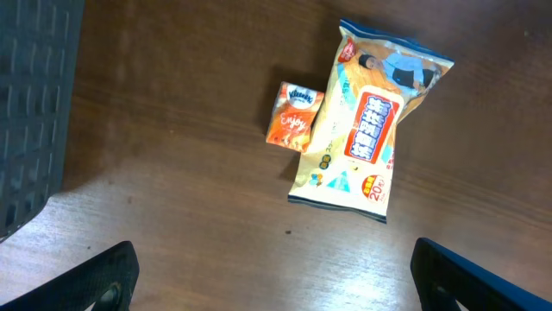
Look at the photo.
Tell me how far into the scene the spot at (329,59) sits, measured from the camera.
34.6 cm
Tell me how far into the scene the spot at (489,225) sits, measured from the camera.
41.2 cm
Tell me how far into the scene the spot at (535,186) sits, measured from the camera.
40.5 cm
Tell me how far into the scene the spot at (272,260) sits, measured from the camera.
39.7 cm
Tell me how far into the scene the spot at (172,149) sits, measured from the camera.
35.5 cm
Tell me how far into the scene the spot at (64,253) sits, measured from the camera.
37.1 cm
